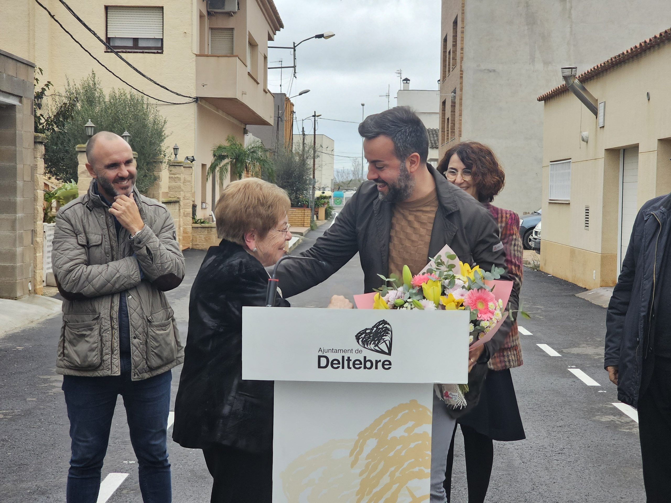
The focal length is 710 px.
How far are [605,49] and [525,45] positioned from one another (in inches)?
132

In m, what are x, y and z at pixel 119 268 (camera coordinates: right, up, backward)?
(-0.96, -0.08, -3.16)

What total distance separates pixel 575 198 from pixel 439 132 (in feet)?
75.5

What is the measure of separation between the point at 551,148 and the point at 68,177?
13.8 metres

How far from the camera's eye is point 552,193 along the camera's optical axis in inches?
712

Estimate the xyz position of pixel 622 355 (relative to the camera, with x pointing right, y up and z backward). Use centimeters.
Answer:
(132, -48, -326)

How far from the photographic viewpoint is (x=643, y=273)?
3.20 meters

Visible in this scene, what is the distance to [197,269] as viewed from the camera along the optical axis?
16781 millimetres

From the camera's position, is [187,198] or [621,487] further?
[187,198]

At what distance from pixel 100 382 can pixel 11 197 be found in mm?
8900

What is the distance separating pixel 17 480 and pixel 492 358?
9.82 feet

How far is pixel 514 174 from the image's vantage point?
29.2m

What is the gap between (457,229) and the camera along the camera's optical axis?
2984 millimetres

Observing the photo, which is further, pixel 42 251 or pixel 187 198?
pixel 187 198

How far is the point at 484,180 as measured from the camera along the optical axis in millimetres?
4023

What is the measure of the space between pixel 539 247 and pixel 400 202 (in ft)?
63.0

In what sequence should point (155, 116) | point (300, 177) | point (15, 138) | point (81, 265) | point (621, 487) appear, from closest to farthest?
point (81, 265) → point (621, 487) → point (15, 138) → point (155, 116) → point (300, 177)

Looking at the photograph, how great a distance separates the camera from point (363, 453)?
2.31 metres

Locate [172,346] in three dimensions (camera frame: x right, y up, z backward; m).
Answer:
(-0.76, -0.44, -3.31)

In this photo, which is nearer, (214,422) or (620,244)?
(214,422)

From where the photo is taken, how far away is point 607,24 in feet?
95.2

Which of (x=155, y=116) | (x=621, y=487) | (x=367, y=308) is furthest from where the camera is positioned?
(x=155, y=116)

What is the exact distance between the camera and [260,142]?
32469 millimetres
